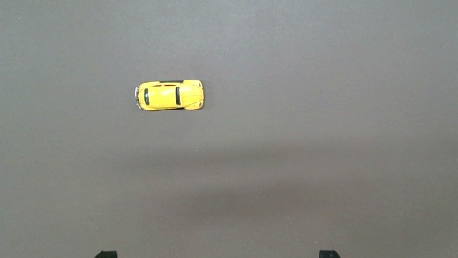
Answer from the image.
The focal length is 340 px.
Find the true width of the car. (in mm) 43 millimeters.
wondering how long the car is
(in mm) 110 millimeters.
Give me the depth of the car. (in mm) 539 millimeters.
